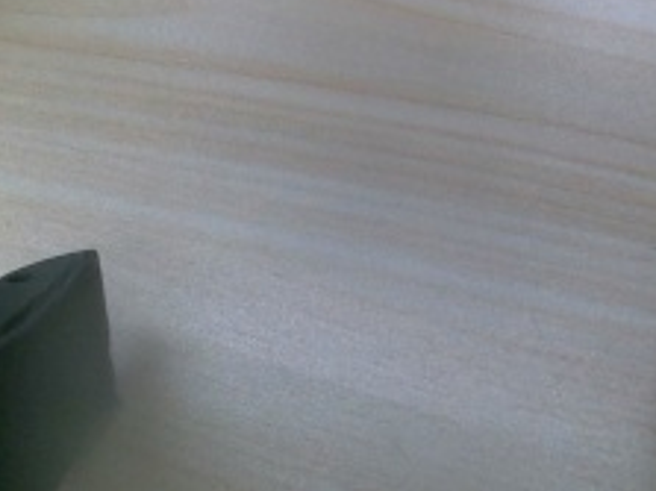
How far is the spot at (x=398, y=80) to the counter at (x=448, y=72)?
8 millimetres
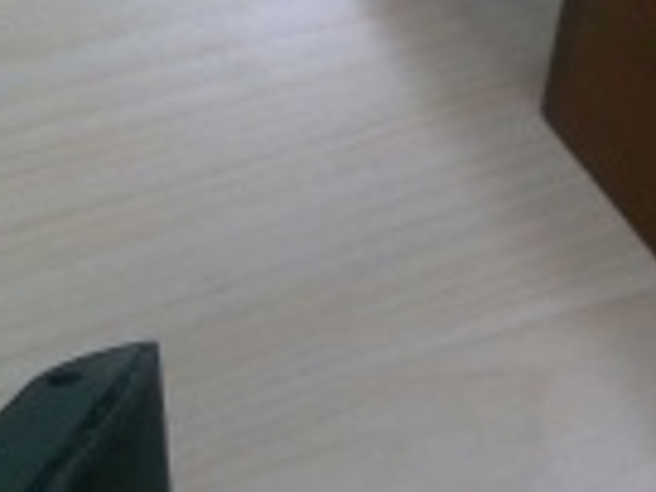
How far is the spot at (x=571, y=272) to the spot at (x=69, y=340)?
99 millimetres
